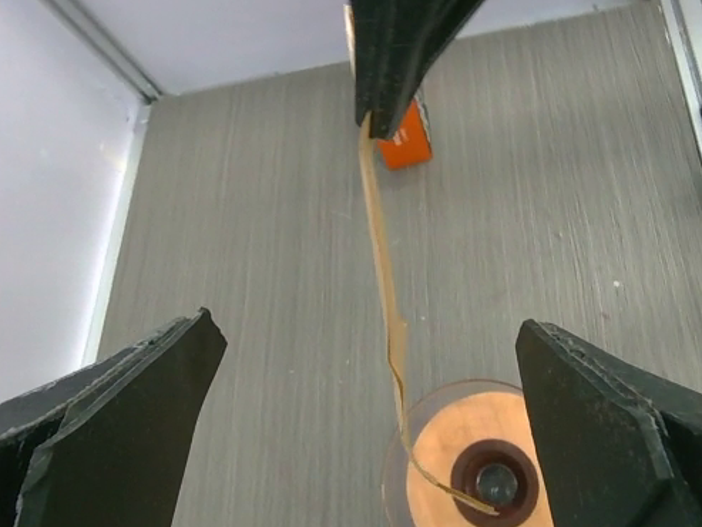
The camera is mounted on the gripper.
Compared with point (699,244), is point (278,86) closer to the camera?
Answer:
No.
So which is further, point (426,509) or point (453,121)? Tell me briefly.
Answer:
When point (426,509) and point (453,121) are compared by camera distance, the farther is point (453,121).
Point (319,241) is how far from the camera? Measure in metres. A rough figure will do. Tell me briefly.
Answer:
Looking through the camera, point (319,241) is about 0.66 metres away.
Please tell me the depth of point (187,484) as seen from the camera. Measure in metres. A rough figure will do. Tell me briefly.
Answer:
Measured from the camera, point (187,484) is 0.60 metres away.
What distance is point (536,140) from the camera at? Measure in metres. A rough figure will do. Tell me briefly.
Answer:
Measured from the camera, point (536,140) is 0.62 metres away.
Give an estimate of the distance between point (536,140) and point (699,244). Measure in metres. A rough figure will do. Tell me briefly.
Answer:
Taking depth into account, point (536,140) and point (699,244) are 0.20 metres apart.
